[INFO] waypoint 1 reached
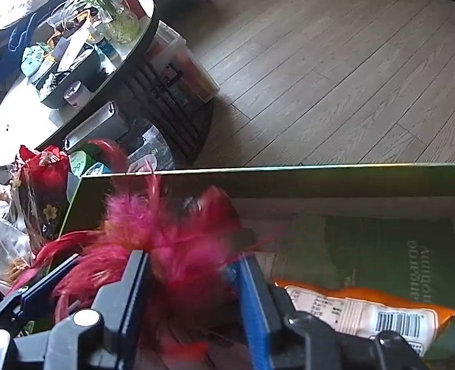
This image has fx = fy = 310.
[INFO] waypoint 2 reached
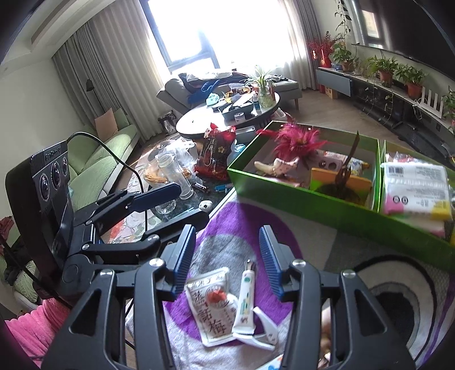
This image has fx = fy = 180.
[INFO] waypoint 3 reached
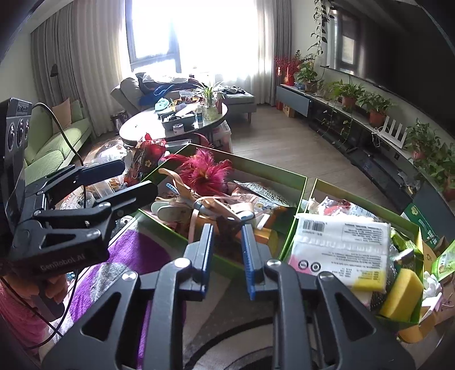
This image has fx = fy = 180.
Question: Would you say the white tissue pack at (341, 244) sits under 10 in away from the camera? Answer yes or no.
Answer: Yes.

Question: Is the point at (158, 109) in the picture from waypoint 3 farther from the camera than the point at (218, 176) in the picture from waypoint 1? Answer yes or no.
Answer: Yes.

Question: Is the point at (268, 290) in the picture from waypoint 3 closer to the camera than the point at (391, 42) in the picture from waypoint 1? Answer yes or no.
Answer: Yes.

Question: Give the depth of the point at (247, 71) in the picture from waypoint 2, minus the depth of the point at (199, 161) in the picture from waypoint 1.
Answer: 24.4 in.

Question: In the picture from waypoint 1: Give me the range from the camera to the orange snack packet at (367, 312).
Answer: Around 4.9 in.

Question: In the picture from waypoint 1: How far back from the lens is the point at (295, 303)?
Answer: Around 5.5 in.

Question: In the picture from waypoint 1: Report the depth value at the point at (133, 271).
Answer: Around 3.9 in.

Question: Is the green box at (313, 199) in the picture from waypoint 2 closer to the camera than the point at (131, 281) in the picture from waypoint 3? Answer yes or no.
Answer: No.

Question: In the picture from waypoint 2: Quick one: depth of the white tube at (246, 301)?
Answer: Around 7.7 in.

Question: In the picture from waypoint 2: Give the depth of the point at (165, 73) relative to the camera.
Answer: Around 73.2 in.

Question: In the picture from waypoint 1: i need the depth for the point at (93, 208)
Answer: Around 8.6 in.

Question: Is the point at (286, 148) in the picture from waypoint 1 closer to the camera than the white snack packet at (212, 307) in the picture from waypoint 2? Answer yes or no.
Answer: No.

